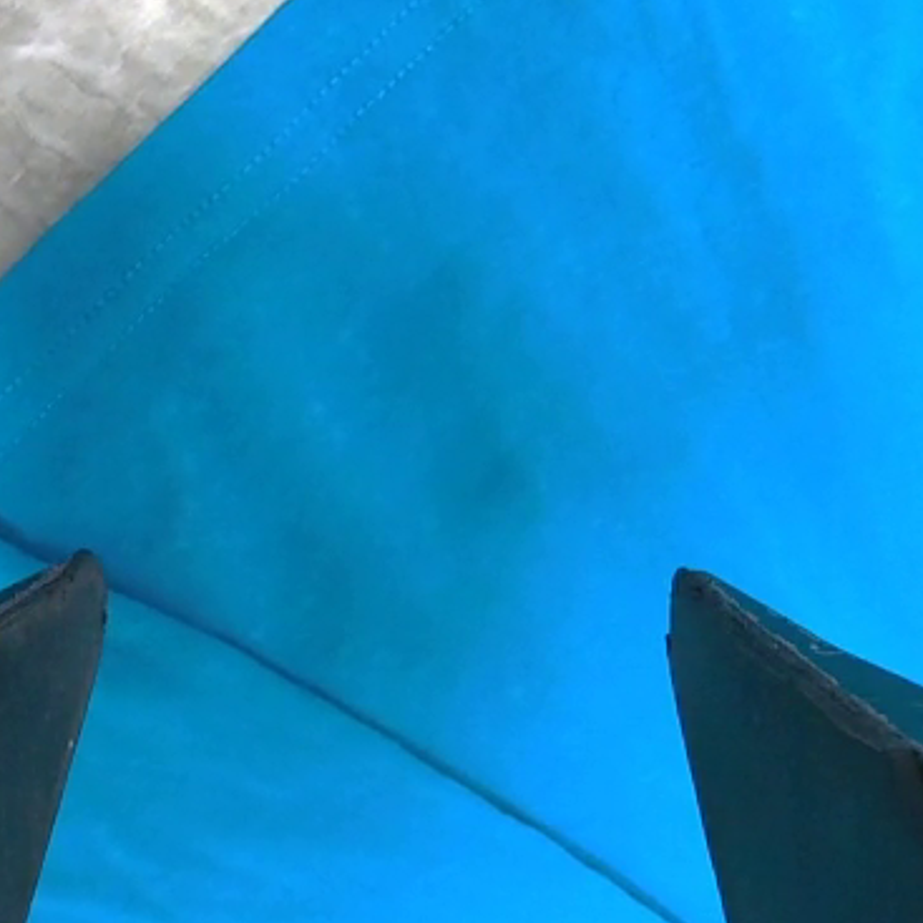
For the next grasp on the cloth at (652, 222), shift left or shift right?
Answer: Right
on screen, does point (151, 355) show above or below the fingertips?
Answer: Above
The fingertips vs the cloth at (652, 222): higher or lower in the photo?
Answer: Lower
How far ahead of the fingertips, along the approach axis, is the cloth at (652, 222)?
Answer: 0.08 m
